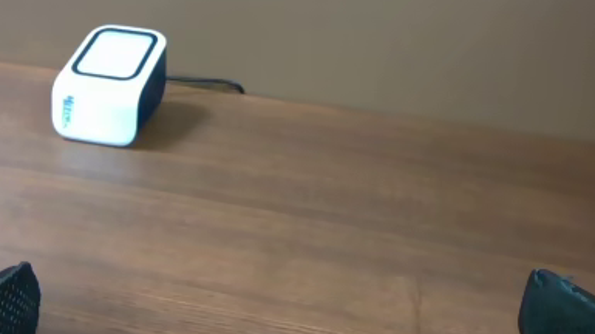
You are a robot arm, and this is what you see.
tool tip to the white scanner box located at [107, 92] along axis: 14.7 in
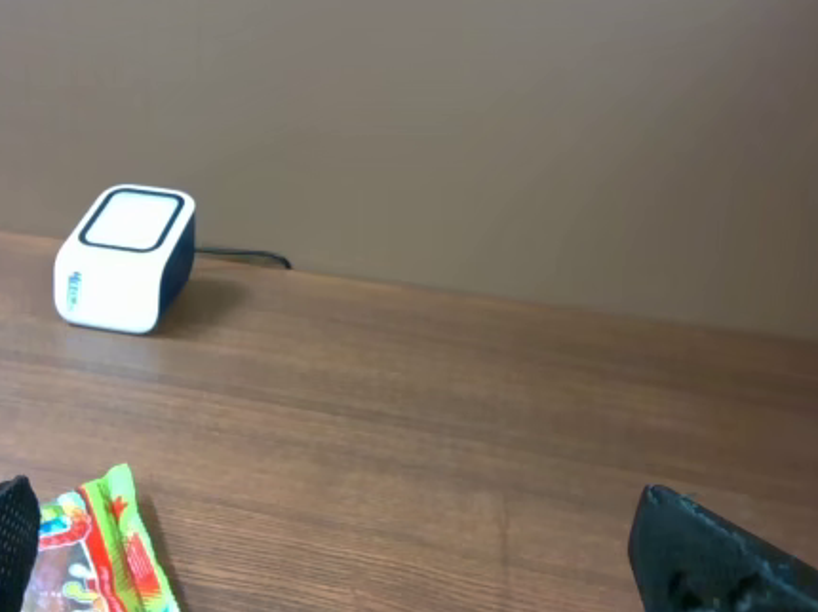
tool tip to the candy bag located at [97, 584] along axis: 4.3 in
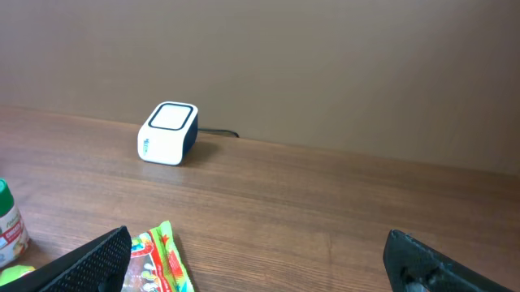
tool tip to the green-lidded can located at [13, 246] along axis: 5.6 in
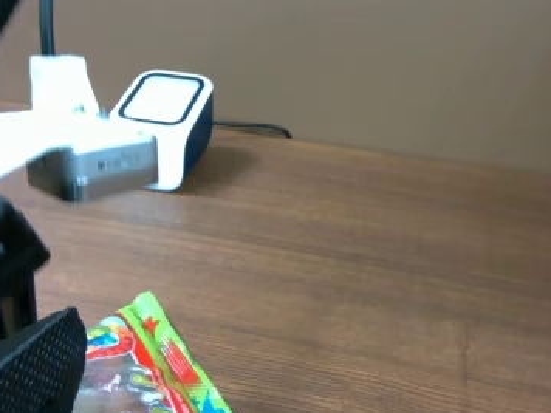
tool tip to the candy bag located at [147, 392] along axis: 4.6 in
